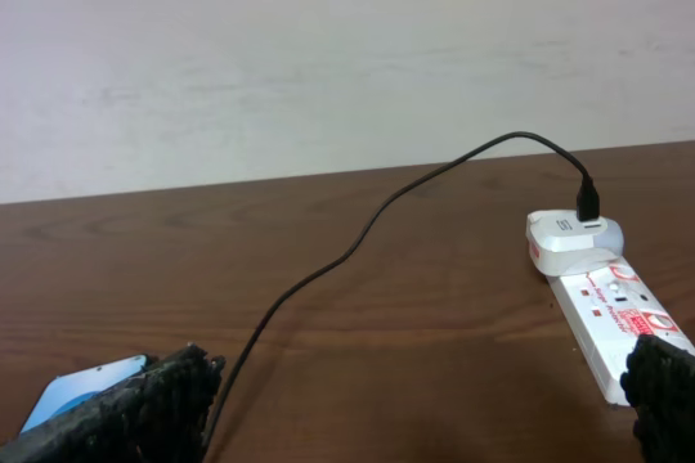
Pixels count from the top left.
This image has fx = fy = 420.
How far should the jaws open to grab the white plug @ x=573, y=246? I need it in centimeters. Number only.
7.1

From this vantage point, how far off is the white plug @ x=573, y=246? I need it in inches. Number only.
12.6

